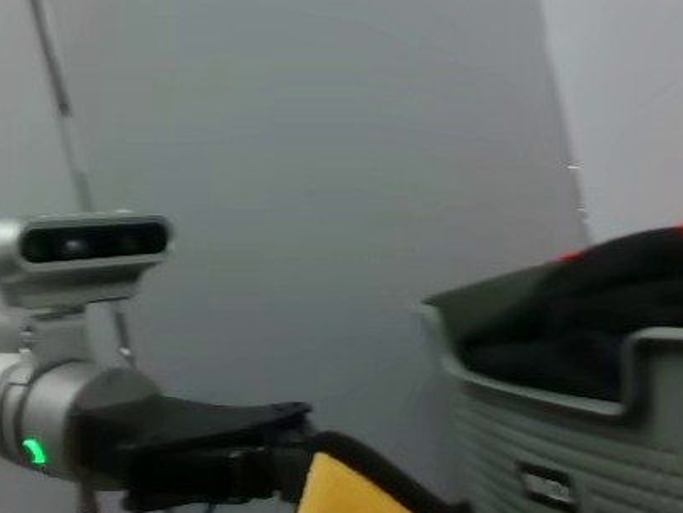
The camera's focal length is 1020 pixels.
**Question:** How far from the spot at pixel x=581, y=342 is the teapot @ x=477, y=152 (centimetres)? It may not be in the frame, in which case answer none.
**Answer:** none

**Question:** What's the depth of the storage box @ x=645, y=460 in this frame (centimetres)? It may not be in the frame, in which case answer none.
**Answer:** 44

